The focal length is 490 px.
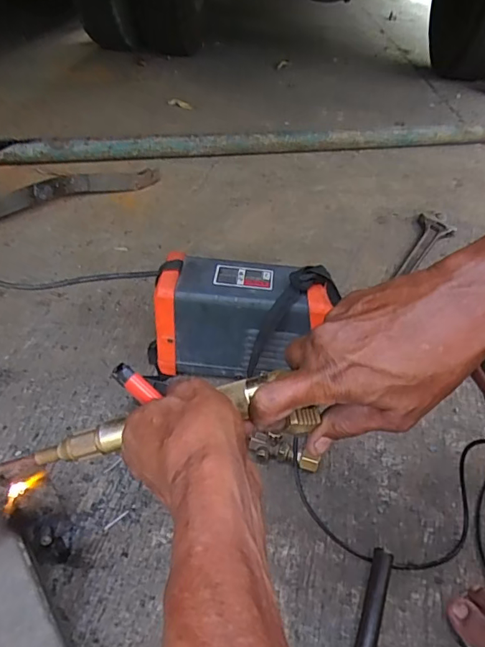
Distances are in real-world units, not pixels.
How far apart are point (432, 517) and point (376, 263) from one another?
0.566 meters

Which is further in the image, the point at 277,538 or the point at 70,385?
the point at 70,385

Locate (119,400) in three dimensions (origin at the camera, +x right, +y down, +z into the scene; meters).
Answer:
(-0.180, 0.112, 0.711)

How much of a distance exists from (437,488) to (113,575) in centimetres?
41.0

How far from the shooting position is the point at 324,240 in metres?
1.094

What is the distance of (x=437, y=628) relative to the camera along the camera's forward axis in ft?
1.696

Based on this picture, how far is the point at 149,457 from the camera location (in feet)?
0.934

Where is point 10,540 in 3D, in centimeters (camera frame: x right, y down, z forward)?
(-22.4, 20.9, 47.0)

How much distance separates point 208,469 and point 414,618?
0.422m

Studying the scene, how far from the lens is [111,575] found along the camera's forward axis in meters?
0.534

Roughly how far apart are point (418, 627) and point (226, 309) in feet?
1.364

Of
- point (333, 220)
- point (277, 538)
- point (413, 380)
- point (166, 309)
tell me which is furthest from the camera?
point (333, 220)

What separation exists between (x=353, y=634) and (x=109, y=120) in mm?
1723

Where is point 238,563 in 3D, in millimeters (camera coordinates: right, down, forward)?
(-2, 101, 205)

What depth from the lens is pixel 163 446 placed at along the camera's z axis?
0.273 m

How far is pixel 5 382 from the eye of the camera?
0.714 m

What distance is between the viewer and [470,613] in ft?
1.631

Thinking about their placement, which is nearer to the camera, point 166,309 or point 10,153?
point 166,309

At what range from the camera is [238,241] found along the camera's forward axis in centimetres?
106.1

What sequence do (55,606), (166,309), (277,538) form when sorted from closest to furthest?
(55,606) → (277,538) → (166,309)

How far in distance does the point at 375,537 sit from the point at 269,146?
3.801 feet

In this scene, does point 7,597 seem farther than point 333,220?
No

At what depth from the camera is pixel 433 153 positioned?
159.9 cm
